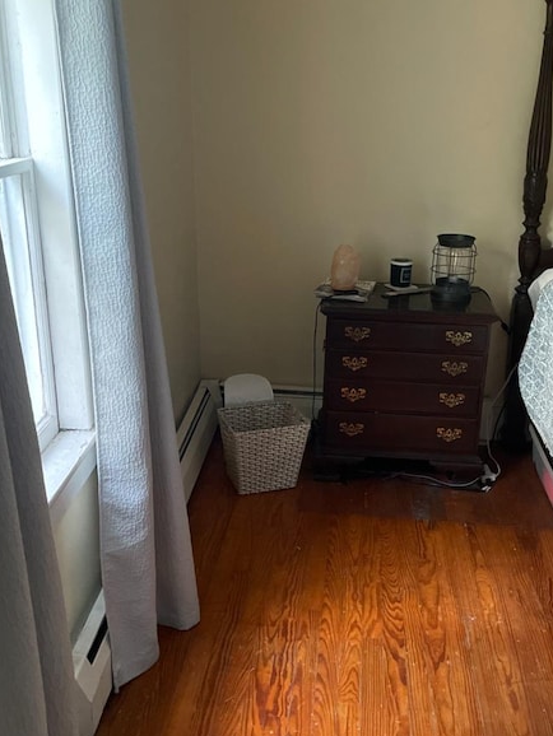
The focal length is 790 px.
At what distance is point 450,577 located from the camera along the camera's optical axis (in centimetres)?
230

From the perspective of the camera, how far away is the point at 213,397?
3.18 m

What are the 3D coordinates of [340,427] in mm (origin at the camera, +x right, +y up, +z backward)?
(227, -209, -2796)

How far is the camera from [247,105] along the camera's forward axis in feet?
9.49

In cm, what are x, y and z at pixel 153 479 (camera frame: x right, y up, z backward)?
(-29, -26, -187)

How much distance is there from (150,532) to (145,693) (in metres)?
0.38

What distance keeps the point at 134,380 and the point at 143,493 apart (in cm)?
27

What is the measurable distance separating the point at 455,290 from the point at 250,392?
0.81 meters

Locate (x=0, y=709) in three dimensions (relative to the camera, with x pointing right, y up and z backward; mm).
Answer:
(-382, -473, -1101)

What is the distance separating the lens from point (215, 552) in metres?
2.41

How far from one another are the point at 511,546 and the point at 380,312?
0.85 meters

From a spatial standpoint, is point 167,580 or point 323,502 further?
point 323,502

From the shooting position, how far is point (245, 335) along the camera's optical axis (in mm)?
3187

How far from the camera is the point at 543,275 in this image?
2.78 metres

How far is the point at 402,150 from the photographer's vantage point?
114 inches

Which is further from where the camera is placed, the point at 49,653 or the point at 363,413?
the point at 363,413

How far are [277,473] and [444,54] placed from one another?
1587mm

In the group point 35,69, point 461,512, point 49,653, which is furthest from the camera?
point 461,512

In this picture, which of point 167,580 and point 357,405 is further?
point 357,405

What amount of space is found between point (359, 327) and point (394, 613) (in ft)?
3.15

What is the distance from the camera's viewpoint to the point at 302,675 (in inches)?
75.6

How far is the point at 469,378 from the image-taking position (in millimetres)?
2694

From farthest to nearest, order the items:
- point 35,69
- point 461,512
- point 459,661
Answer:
point 461,512, point 459,661, point 35,69
